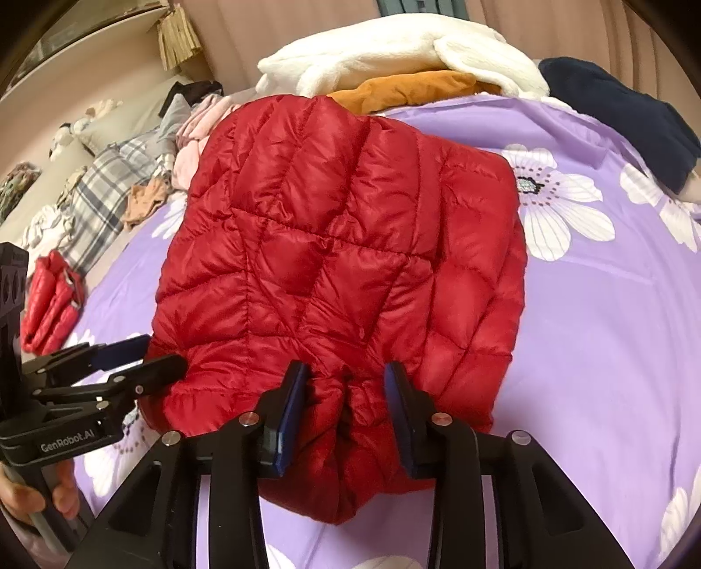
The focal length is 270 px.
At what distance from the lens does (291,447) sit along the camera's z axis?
7.4cm

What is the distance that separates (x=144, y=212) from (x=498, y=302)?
81.9 cm

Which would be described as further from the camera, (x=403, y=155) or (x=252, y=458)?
(x=403, y=155)

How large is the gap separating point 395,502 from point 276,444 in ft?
0.32

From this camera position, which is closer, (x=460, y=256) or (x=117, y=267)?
(x=460, y=256)

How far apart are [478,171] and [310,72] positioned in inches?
15.70

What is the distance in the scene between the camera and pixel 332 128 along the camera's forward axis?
115 millimetres

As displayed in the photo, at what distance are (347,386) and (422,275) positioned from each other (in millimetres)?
61

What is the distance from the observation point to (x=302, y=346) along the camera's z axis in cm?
12.1

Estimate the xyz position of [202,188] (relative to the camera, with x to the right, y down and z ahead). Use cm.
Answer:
(-9.5, -7.4, 14.8)

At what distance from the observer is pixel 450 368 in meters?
0.11

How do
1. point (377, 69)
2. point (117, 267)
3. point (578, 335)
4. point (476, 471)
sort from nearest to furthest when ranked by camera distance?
point (476, 471) → point (578, 335) → point (377, 69) → point (117, 267)

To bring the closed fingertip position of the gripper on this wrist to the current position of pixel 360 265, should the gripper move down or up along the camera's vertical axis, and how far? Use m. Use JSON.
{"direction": "up", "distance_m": 0.052}

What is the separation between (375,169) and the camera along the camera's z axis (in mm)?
117

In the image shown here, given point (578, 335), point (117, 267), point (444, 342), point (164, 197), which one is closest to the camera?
point (444, 342)

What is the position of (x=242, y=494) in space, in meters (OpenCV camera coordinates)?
(-0.024, 0.043, 0.047)

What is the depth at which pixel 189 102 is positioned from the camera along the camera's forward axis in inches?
33.28

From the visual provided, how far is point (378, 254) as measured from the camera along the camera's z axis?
4.60 inches

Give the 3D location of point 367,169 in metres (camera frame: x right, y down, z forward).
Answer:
(0.009, -0.063, 0.118)

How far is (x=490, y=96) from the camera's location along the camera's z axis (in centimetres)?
26.8

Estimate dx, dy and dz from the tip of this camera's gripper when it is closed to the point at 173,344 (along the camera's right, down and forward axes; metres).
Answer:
(-0.110, -0.010, 0.014)

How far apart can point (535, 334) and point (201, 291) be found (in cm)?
21.0

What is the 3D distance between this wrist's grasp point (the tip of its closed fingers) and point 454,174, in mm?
131

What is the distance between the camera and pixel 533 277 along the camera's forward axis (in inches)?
7.04

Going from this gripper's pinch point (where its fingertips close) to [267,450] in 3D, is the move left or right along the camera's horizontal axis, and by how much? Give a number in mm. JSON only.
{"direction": "left", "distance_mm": 24}

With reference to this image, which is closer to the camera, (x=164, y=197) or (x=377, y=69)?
(x=377, y=69)

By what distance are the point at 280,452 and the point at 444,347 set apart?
3.21 inches
